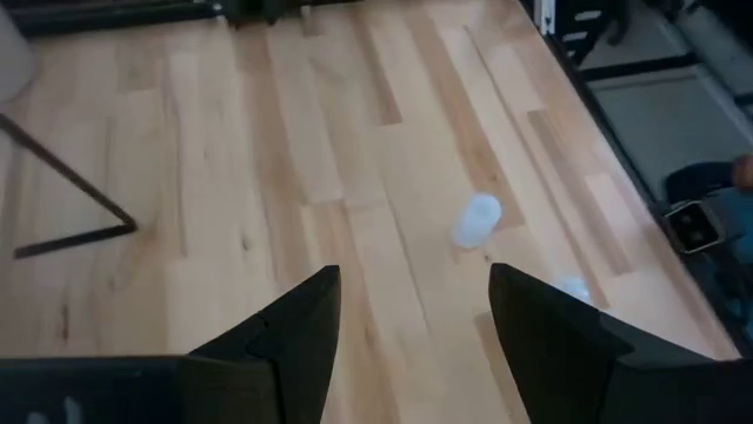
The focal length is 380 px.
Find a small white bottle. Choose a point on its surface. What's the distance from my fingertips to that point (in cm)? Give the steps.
Where the fingertips would meet: pixel (415, 284), depth ~ 11.0 cm
Small white bottle: pixel (482, 213), depth ~ 32.8 cm
Ahead = object depth - fingertip depth = 32.8 - 11.0 = 21.8 cm
Right of the fingertips ~ 7.8 cm
Down from the fingertips ~ -2.2 cm
Total distance = sqrt(ahead**2 + right**2 + down**2) = sqrt(21.8**2 + 7.8**2 + (-2.2)**2) = 23.3 cm
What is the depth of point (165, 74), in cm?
44.6
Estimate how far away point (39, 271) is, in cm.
33.8
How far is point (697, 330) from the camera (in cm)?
36.0
